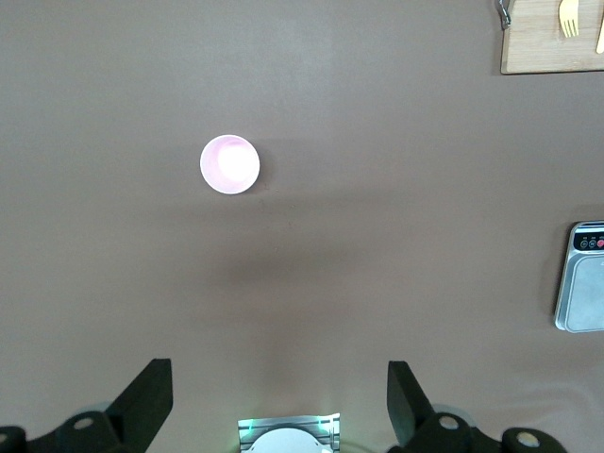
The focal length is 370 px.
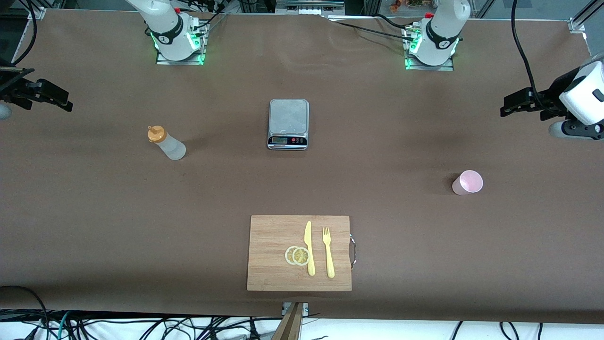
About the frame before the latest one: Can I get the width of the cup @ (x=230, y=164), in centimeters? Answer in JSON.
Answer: {"value_cm": 8.0}
